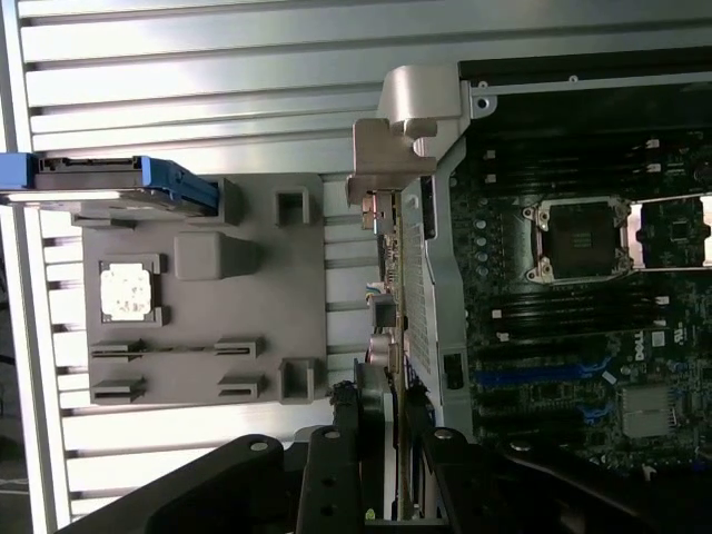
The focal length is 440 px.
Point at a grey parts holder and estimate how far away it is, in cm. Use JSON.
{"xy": [256, 273], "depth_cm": 40.0}
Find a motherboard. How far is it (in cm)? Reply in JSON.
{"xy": [582, 241], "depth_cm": 38.7}
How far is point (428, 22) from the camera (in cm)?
39.8
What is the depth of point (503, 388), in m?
0.393
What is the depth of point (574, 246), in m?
0.387
